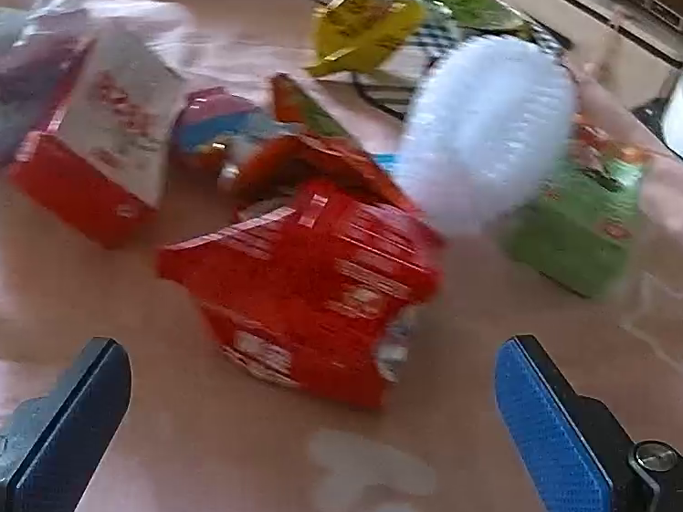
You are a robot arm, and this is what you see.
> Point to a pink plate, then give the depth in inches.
I can't see the pink plate here.
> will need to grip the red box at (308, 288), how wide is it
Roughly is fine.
3 inches
